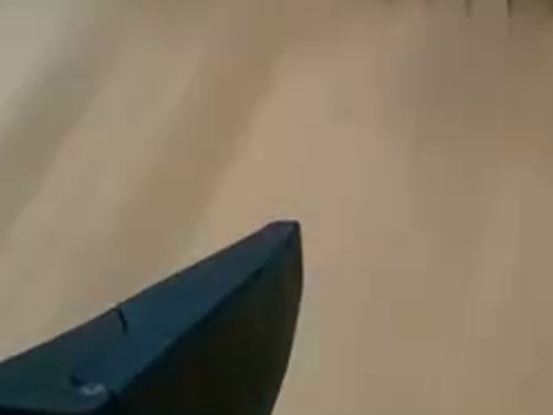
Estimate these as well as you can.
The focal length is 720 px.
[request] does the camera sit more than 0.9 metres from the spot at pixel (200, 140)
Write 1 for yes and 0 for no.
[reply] 0
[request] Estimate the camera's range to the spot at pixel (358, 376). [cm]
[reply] 31.8 centimetres
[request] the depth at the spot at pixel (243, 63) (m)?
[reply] 0.416 metres
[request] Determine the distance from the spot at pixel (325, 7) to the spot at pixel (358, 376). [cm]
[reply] 21.8 centimetres
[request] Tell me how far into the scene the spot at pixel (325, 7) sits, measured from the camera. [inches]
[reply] 16.6 inches
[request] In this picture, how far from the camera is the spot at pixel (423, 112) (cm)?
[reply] 37.2 centimetres
